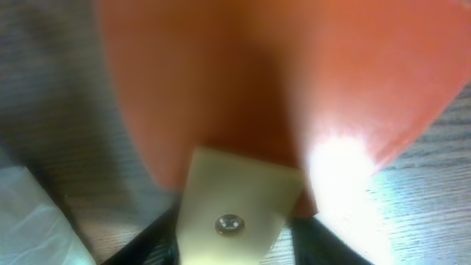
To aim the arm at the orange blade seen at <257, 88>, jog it 8 mm to the right and 52 mm up.
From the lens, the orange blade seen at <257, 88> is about 75 mm away.
